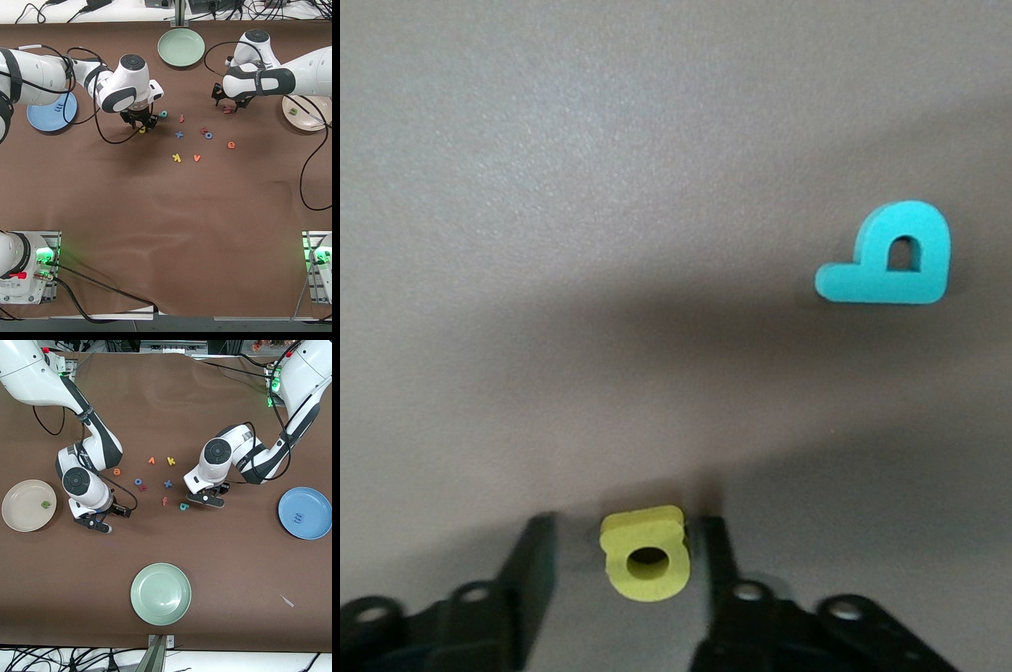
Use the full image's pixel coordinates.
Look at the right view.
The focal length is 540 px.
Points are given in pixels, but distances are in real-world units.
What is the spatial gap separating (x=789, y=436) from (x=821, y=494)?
0.067ft

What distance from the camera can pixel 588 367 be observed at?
147 millimetres

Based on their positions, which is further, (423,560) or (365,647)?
(423,560)

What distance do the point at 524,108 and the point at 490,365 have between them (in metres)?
0.067

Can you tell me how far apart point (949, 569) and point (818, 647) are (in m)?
0.077

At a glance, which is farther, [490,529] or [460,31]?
[490,529]

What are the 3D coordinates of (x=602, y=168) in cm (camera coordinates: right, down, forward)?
(-1.9, -4.3, 13.8)

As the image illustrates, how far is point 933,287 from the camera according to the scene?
0.452ft

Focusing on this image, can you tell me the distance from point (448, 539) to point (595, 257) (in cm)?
9.3

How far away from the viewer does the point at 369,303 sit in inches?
5.61

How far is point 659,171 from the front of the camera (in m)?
0.138

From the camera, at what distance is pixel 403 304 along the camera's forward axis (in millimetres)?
143

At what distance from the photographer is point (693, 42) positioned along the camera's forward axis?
5.23 inches

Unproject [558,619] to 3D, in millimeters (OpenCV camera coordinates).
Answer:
(-35, 86, 161)

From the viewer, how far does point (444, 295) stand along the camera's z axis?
0.143m

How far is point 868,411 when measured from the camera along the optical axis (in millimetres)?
151

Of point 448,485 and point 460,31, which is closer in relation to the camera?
point 460,31
